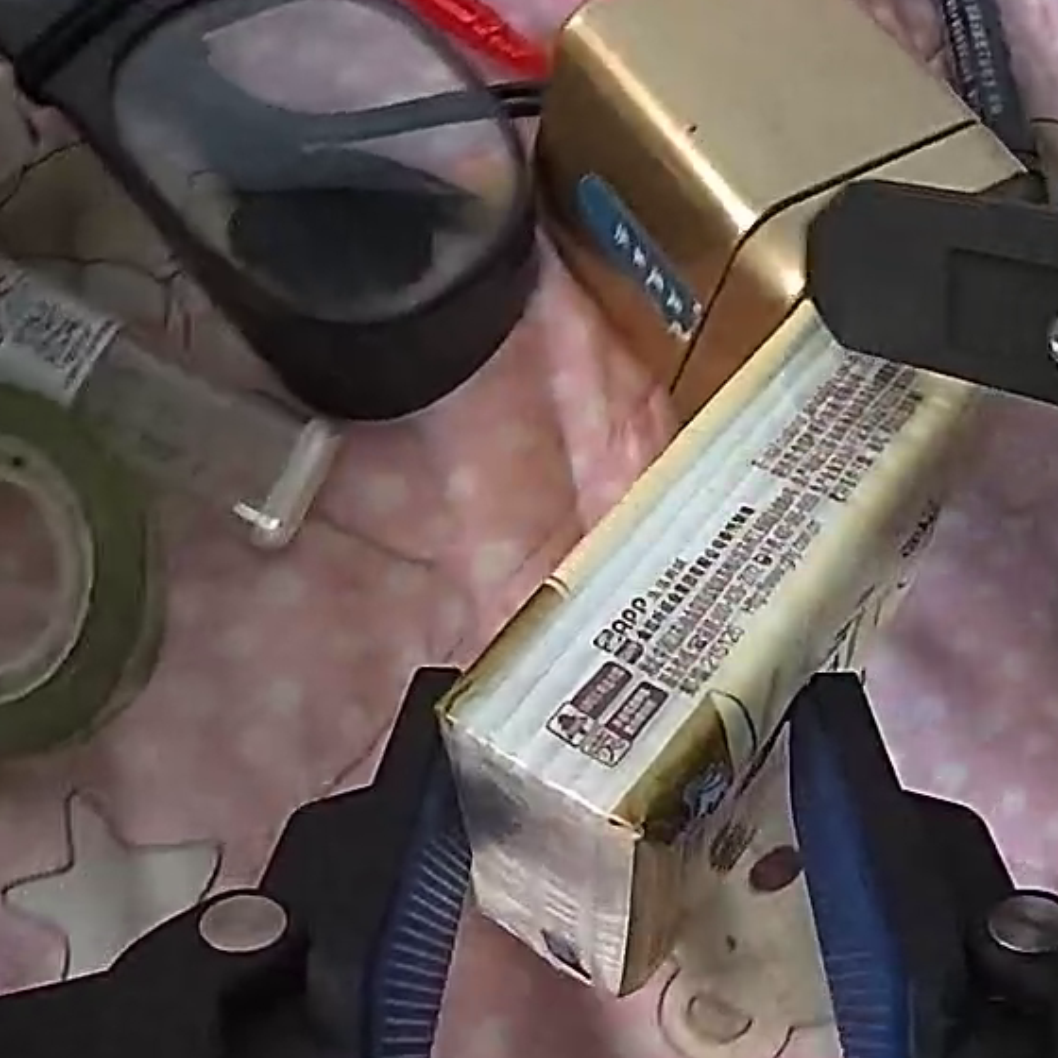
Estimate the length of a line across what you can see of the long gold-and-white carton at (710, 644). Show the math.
Actual size ≈ 2.6 cm
Edge pixels: (568, 555), (792, 695)
Size in the image = √((792 − 568)² + (695 − 555)²) = 264 px
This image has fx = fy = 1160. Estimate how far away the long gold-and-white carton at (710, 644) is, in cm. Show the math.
Distance = focal length × actual size / size in the image = 1160 × 2.6 / 264 = 11.4 cm
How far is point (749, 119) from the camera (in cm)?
14.8
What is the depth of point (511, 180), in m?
0.168
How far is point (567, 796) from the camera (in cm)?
9.4
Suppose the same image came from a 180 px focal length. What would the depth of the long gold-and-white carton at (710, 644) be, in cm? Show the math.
Distance = focal length × actual size / size in the image = 180 × 2.6 / 264 = 1.8 cm
